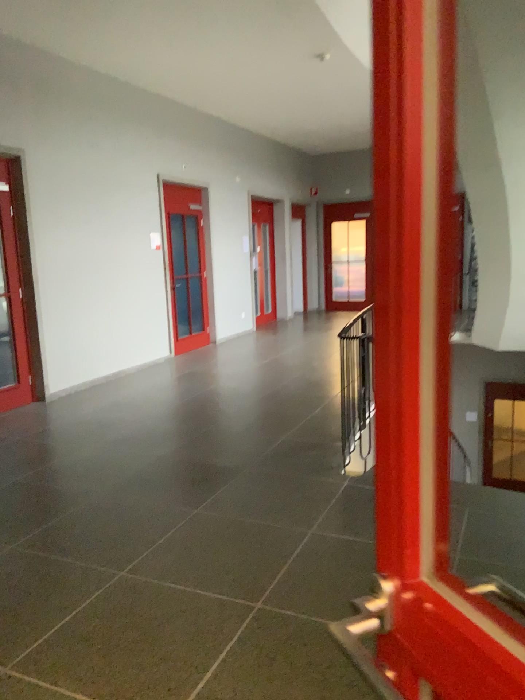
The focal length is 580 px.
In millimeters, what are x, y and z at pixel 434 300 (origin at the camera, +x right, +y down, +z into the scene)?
(177, -42, 592)

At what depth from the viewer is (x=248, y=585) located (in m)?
2.54

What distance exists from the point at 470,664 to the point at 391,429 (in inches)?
8.8

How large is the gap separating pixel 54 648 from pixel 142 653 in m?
0.34

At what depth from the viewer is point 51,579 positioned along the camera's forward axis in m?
2.63

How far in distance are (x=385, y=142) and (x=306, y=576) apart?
2.37 metres

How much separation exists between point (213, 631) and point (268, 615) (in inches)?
9.0

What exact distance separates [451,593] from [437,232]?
1.23 feet

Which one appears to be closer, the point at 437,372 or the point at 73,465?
the point at 437,372

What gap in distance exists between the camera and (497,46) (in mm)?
3859

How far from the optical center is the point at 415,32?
52cm

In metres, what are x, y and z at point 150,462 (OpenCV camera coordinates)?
(-0.78, 0.84, 4.07)

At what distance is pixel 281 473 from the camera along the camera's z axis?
3.80 m

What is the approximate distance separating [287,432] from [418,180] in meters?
4.22

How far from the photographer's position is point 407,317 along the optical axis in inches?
22.7

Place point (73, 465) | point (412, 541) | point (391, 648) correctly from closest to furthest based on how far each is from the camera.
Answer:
point (412, 541), point (391, 648), point (73, 465)

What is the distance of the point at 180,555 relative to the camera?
2812 millimetres

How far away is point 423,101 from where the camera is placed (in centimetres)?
54

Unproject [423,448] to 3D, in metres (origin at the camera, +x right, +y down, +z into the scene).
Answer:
(0.18, 0.11, 0.63)

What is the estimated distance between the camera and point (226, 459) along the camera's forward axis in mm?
4090

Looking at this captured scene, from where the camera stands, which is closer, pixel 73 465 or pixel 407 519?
pixel 407 519

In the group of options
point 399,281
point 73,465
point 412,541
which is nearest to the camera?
point 399,281
